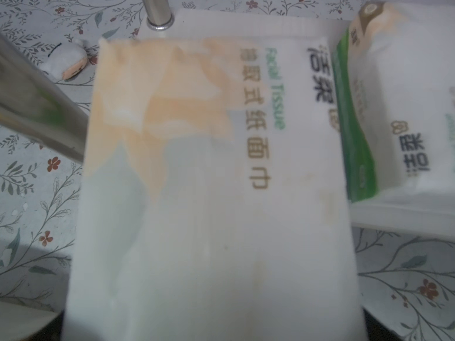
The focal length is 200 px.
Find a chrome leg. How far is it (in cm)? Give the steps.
Position in the image: (157, 6)
Edge pixels: (145, 10), (169, 4)
Size in pixels = √((169 − 145)² + (10 − 4)²) = 25 px
True size ≈ 2.5 cm
Distance = focal length × true size ÷ size in pixels = 200 × 2.5 ÷ 25 = 20.0 cm
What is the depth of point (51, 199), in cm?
22.6
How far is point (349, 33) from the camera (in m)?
0.16
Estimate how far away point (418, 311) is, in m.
0.18
